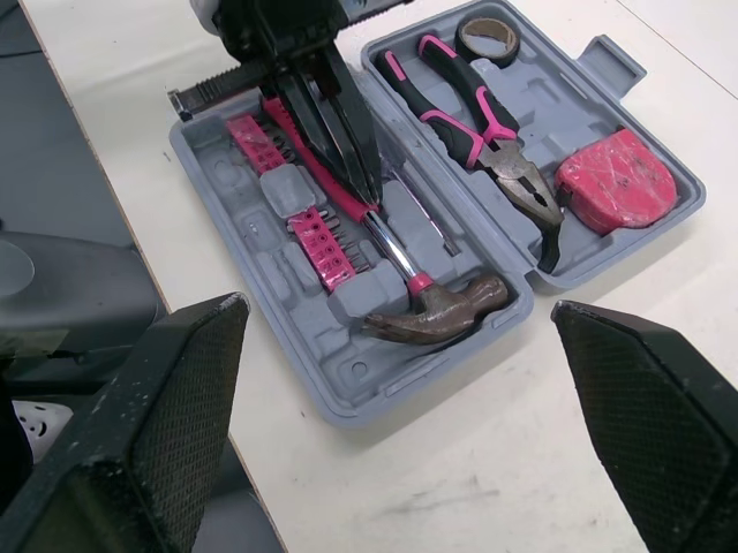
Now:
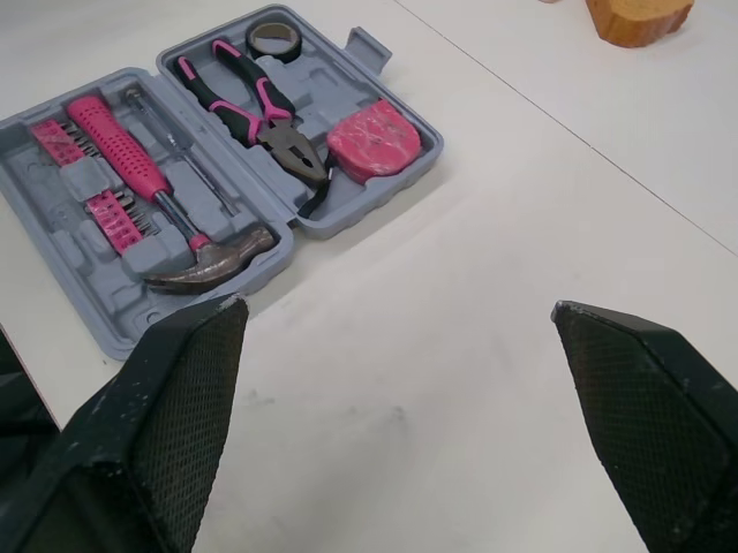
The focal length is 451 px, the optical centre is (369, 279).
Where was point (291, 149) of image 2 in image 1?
[520, 180]
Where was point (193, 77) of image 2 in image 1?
[403, 78]
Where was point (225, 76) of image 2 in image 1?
[430, 78]
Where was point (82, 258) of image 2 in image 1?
[288, 289]
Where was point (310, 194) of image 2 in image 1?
[540, 239]
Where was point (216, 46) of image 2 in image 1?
[426, 42]
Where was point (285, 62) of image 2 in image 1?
[501, 68]
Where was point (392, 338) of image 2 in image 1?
hidden
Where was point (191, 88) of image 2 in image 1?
[401, 91]
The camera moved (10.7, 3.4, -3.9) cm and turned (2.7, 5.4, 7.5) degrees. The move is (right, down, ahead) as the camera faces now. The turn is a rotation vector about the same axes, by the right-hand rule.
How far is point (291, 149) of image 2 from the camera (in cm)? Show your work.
In image 1: (520, 180)
Lens distortion: small
Without the rotation = (520, 180) rotated by (-2.7, -5.4, -7.5) degrees = (461, 189)
Shift in x = 461 - 291 = 170 px
Pixels from centre = 461 - 369 = 92 px
Depth = (focal length · move right - pixels from centre · move ahead) / shift = (451 · 10.7 - 92 · (-3.9)) / 170 = (4825.7 - (-358.8)) / 170 = 5184.5 / 170 = 30.5 cm
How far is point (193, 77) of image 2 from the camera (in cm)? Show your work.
In image 1: (403, 78)
Lens distortion: small
Without the rotation = (403, 78) rotated by (-2.7, -5.4, -7.5) degrees = (336, 103)
Shift in x = 336 - 193 = 143 px
Pixels from centre = 336 - 369 = -33 px
Depth = (focal length · move right - pixels from centre · move ahead) / shift = (451 · 10.7 - (-33) · (-3.9)) / 143 = (4825.7 - 128.7) / 143 = 4697 / 143 = 32.8 cm
